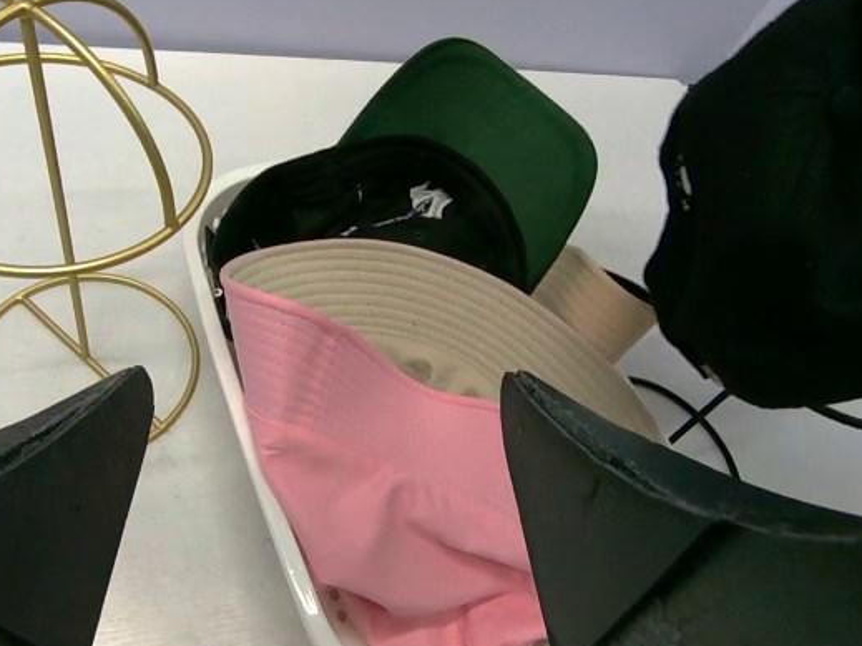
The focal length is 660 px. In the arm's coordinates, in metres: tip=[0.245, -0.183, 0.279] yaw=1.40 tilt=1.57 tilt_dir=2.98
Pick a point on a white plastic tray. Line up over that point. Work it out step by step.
White plastic tray: at (299, 583)
Spot straight below the gripper: (224, 640)
Offset right in the image ≈ 0.025 m
Offset up in the image ≈ 0.007 m
Image right, in the arm's axes = (cos(yaw), sin(yaw)) = (cos(1.40), sin(1.40)) = (0.170, 0.985)
Image up, in the arm's axes = (-sin(yaw), cos(yaw)) = (-0.985, 0.170)
Move = offset right · image right + offset up · image up = 0.025 · (0.170, 0.985) + 0.007 · (-0.985, 0.170) = (-0.003, 0.026) m
Target = tip + move = (0.245, -0.183) + (-0.003, 0.026) = (0.242, -0.157) m
Distance to move = √((-0.003)² + 0.026²) = 0.026 m
Lined up before the move (within 0.02 m)? 0.026 ≥ 0.02, so no
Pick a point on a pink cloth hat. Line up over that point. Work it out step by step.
Pink cloth hat: at (396, 499)
Spot straight below the gripper: (224, 640)
Offset right in the image ≈ 0.070 m
Offset up in the image ≈ 0.052 m
Image right, in the arm's axes = (cos(yaw), sin(yaw)) = (cos(1.40), sin(1.40)) = (0.170, 0.985)
Image up, in the arm's axes = (-sin(yaw), cos(yaw)) = (-0.985, 0.170)
Move = offset right · image right + offset up · image up = 0.070 · (0.170, 0.985) + 0.052 · (-0.985, 0.170) = (-0.039, 0.078) m
Target = tip + move = (0.245, -0.183) + (-0.039, 0.078) = (0.206, -0.105) m
Distance to move = √((-0.039)² + 0.078²) = 0.087 m
Lined up before the move (within 0.02 m)? 0.087 ≥ 0.02, so no
